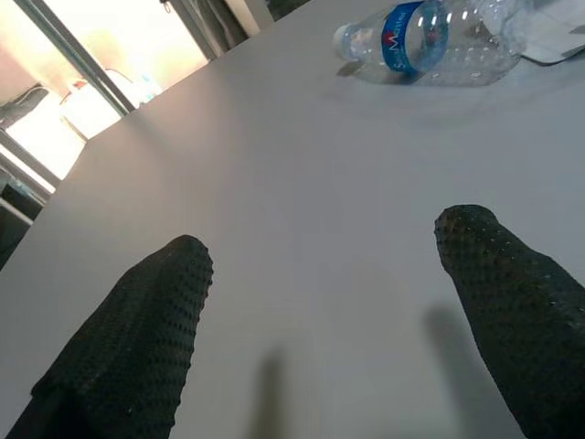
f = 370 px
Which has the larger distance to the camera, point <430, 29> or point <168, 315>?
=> point <430, 29>
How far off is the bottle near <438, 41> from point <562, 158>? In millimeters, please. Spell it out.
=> one hundred twenty-six millimetres
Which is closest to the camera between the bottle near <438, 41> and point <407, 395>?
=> point <407, 395>
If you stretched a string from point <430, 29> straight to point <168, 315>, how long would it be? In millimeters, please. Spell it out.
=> two hundred fifty-eight millimetres
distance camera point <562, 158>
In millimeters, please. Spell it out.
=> one hundred sixty-nine millimetres
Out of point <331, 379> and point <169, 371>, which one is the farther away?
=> point <331, 379>
